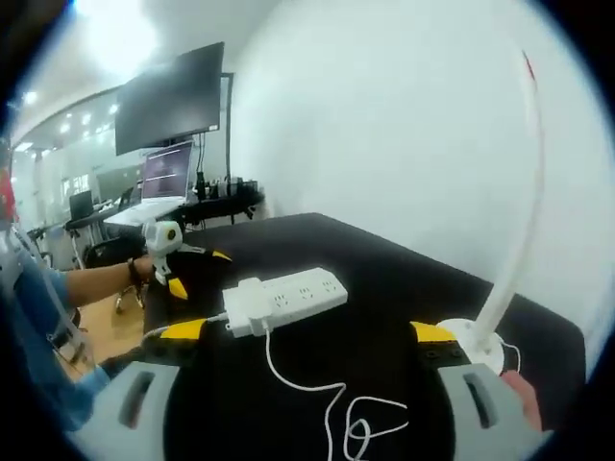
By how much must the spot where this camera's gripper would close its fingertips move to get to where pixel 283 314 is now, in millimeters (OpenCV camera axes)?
(-48, 68, 156)

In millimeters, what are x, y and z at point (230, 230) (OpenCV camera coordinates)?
(-288, -4, 706)

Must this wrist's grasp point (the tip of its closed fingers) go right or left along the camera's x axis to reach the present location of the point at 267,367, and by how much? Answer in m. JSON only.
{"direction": "left", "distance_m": 0.064}

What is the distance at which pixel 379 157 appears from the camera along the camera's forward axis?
613 millimetres

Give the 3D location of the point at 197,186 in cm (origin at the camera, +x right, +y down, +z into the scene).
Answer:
(-83.5, -33.9, 133.5)

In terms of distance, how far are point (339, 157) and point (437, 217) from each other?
0.452 metres

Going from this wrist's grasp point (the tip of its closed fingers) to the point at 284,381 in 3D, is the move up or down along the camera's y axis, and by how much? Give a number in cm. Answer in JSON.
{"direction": "down", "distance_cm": 12.3}

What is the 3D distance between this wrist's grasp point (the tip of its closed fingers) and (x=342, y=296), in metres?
0.215

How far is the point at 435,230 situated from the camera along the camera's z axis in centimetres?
49.6

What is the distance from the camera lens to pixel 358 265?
0.476 metres

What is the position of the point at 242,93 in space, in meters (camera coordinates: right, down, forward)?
(-0.694, -1.450, 1.684)

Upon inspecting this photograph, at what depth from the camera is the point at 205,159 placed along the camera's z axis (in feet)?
7.443

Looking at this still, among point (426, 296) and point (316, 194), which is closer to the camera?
point (426, 296)

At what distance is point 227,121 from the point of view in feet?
7.272

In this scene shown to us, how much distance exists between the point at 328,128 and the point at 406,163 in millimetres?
409

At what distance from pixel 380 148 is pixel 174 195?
30.56 inches

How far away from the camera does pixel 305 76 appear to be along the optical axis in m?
0.829

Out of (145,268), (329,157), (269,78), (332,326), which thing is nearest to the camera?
(332,326)

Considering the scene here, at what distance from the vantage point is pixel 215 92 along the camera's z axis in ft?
1.698

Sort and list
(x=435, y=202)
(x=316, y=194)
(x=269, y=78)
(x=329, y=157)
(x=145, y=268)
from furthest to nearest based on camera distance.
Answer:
(x=269, y=78), (x=316, y=194), (x=329, y=157), (x=435, y=202), (x=145, y=268)

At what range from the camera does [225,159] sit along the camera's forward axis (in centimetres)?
239.4

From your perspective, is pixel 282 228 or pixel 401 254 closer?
pixel 401 254

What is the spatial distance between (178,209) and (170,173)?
0.190 meters

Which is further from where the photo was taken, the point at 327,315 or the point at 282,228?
the point at 282,228

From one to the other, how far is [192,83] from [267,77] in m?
0.921

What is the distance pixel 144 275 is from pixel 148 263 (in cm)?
3.8

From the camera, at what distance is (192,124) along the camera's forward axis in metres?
0.562
